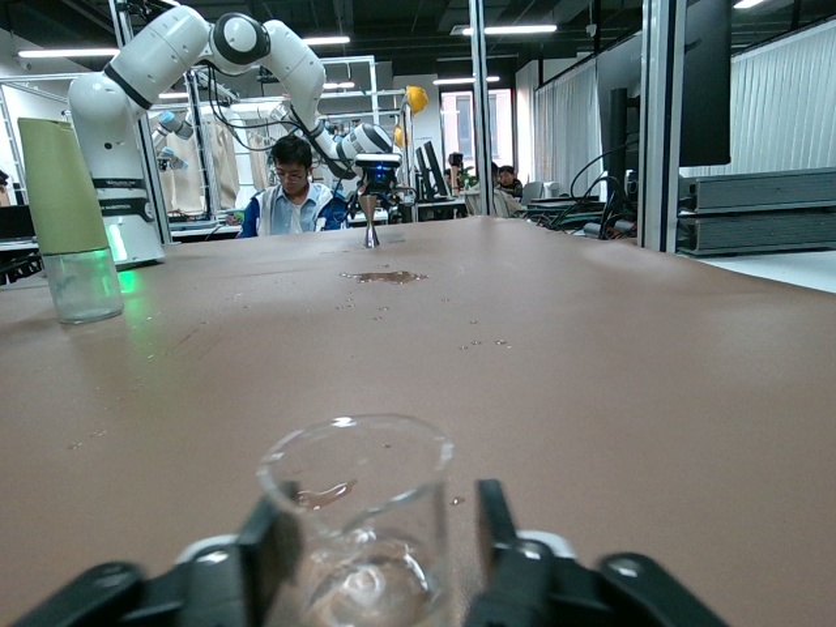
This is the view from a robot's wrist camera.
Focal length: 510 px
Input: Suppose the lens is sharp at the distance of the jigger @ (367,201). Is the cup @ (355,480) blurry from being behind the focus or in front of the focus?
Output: in front of the focus
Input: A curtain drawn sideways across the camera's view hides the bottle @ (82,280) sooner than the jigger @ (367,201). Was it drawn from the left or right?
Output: left
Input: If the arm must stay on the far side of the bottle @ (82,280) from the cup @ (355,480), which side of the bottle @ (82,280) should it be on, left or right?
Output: left
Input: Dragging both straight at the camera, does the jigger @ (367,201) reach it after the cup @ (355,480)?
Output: yes
